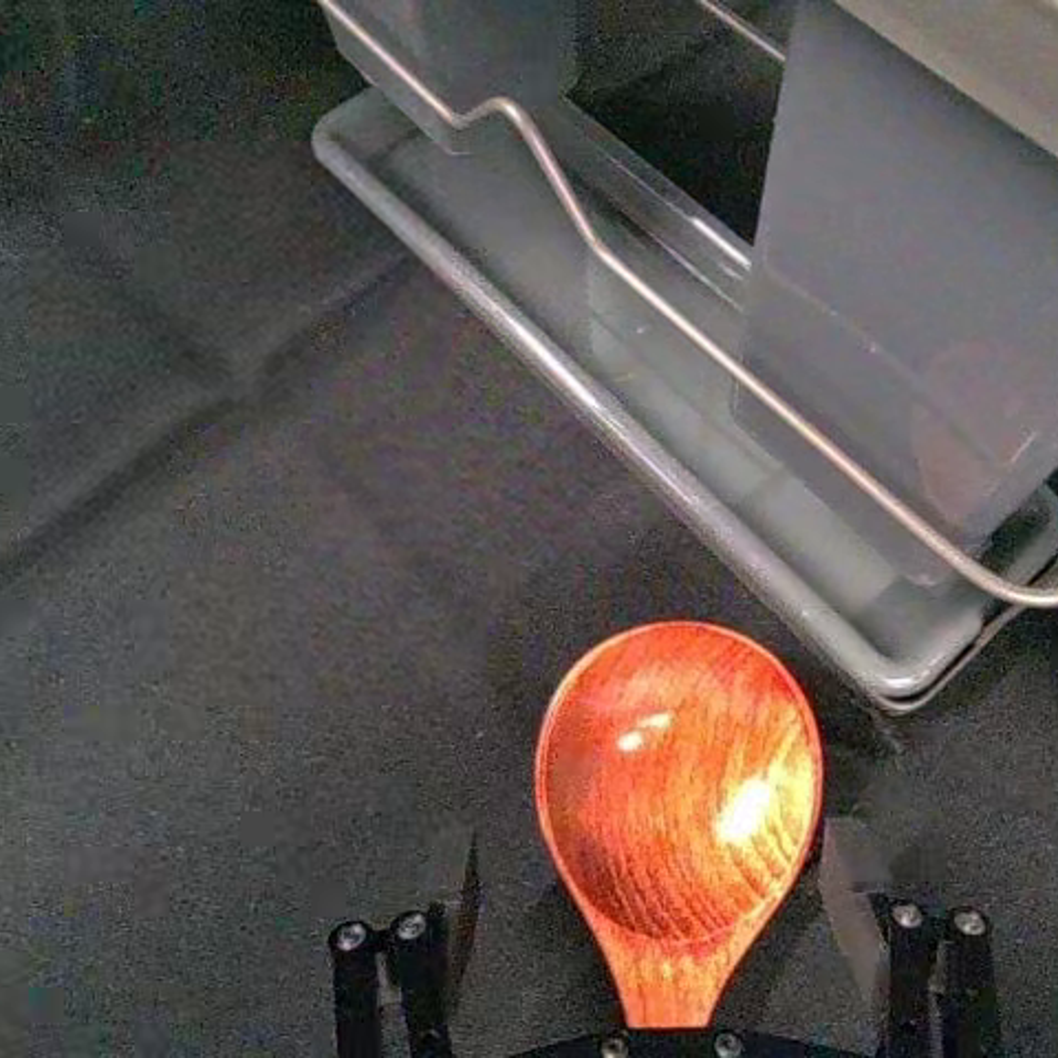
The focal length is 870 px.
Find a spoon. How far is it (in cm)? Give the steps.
Position in the image: (677, 761)
Edge pixels: (541, 825), (814, 825)
Size in pixels = 814 − 541 = 273 px
True size ≈ 5.7 cm
Depth = focal length × true size / size in pixels = 870 × 5.7 / 273 = 18.2 cm
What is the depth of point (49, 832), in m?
0.210
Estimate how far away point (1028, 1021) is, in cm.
18.6
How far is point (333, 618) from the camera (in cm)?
22.3
